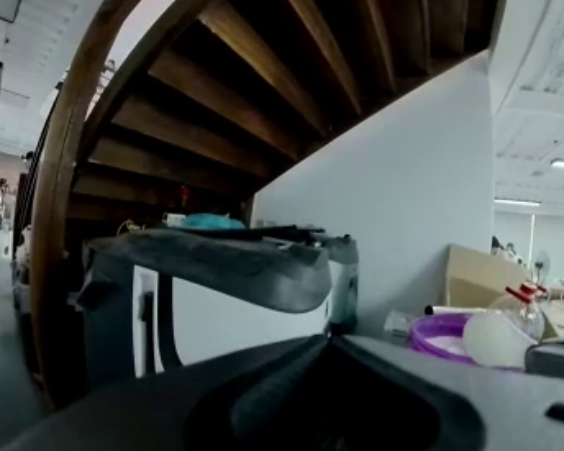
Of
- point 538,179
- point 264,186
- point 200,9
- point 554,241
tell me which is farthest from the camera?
point 554,241

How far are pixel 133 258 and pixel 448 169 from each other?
1636mm

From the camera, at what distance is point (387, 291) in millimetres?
1480

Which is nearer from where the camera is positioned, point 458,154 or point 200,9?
point 200,9

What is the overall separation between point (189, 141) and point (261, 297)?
1072 millimetres

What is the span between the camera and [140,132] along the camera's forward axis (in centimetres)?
102.9

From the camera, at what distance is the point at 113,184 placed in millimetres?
1334

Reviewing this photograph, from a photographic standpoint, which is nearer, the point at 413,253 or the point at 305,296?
the point at 305,296

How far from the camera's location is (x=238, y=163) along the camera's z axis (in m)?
1.58

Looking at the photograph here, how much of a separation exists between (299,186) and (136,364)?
1.48 metres

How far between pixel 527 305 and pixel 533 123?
2644 mm

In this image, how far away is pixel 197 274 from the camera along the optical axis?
47.4 centimetres

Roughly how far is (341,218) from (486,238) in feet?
3.14

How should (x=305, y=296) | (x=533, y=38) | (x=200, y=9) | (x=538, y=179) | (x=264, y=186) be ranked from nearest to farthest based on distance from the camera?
1. (x=305, y=296)
2. (x=200, y=9)
3. (x=533, y=38)
4. (x=264, y=186)
5. (x=538, y=179)

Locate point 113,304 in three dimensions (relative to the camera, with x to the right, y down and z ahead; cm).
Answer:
(-39.5, 18.2, 52.8)

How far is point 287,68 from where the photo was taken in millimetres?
1110

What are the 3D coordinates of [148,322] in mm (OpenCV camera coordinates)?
(-285, 202, 490)

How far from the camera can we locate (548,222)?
345.2cm

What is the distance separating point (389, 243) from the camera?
1.49 metres

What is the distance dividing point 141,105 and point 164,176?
47.3 cm

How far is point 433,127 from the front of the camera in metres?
1.34

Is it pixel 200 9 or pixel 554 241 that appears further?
pixel 554 241

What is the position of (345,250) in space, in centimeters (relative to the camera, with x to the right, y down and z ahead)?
(30.9, 12.5, 119.0)
